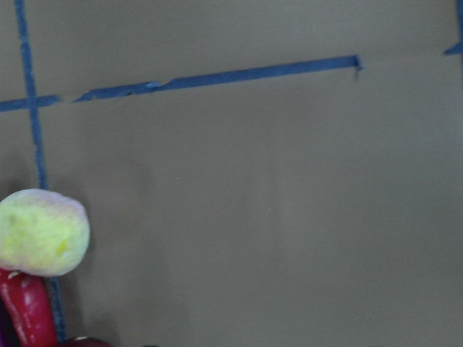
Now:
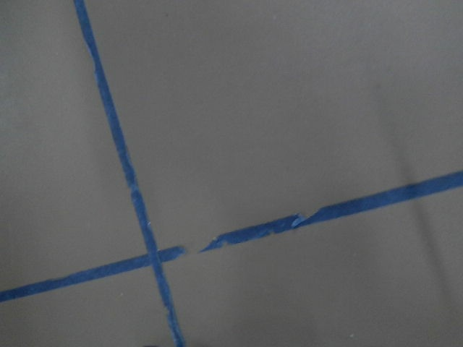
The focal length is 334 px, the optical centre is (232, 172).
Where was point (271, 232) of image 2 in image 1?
[132, 92]
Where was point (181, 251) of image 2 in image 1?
[56, 99]
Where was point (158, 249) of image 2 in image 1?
[37, 95]
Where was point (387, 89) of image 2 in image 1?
out of view
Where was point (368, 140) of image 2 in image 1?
[216, 32]
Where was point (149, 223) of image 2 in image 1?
[32, 72]
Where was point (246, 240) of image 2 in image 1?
[111, 96]
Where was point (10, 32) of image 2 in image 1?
out of view
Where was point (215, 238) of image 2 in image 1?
[86, 92]
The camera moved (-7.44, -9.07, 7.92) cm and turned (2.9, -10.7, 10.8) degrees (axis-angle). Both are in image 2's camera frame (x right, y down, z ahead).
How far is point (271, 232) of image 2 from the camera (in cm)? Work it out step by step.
In image 1: (132, 92)
Lens distortion: small
Corrected for the turn = (132, 92) rotated by (-2.9, 10.7, -10.8) degrees = (187, 126)
Parallax in y = 126 − 232 = -106 px
Pixels from centre = 126 − 172 = -46 px
Depth = (focal length × move down − pixels from centre × move ahead) / parallax = (334 × (-9.07) − (-46) × 7.92) / (-106) = (-3029.38 − (-364.32)) / (-106) = -2665.06 / (-106) = 25.1 cm
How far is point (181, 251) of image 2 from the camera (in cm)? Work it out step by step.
In image 1: (56, 99)
Lens distortion: small
Corrected for the turn = (56, 99) rotated by (-2.9, 10.7, -10.8) degrees = (122, 147)
Parallax in y = 147 − 251 = -104 px
Pixels from centre = 147 − 172 = -25 px
Depth = (focal length × move down − pixels from centre × move ahead) / parallax = (334 × (-9.07) − (-25) × 7.92) / (-104) = (-3029.38 − (-198)) / (-104) = -2831.38 / (-104) = 27.2 cm
